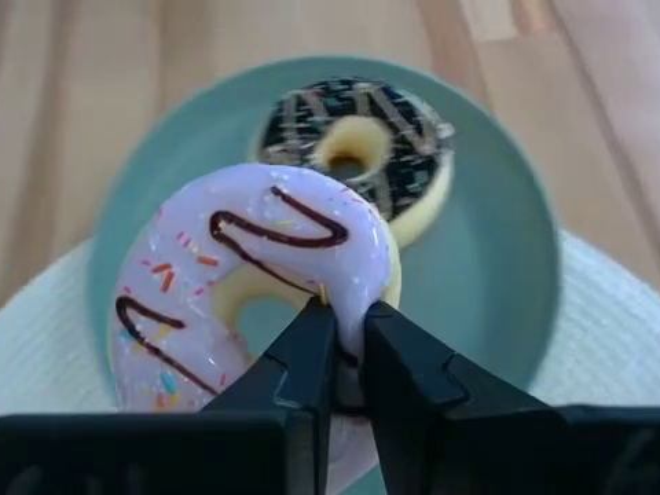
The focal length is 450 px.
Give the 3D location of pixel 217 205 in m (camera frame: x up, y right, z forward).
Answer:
(0.010, -0.026, 0.103)

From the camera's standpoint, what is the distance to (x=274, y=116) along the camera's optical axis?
18.3cm

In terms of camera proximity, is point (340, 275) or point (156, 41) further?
point (156, 41)

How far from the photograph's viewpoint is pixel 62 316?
0.645 feet

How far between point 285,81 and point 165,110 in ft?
0.23

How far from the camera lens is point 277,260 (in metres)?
0.10

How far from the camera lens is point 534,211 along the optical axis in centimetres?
18.6

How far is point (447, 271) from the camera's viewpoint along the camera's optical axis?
0.19 m

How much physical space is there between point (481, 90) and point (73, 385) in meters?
0.23

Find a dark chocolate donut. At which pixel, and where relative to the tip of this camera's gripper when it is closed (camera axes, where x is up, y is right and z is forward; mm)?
(352, 142), offset (61, 3, 70)

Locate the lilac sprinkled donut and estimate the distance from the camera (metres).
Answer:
(234, 282), 0.103 metres

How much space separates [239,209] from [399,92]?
4.38 inches

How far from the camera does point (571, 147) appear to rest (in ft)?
0.69

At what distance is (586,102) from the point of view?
0.22 metres

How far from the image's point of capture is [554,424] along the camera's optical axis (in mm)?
38

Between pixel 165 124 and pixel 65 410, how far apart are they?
0.13 metres

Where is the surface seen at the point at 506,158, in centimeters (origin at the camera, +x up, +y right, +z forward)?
(3.8, 7.6, 19.6)

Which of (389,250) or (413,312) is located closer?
(389,250)

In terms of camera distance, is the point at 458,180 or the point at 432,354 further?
the point at 458,180
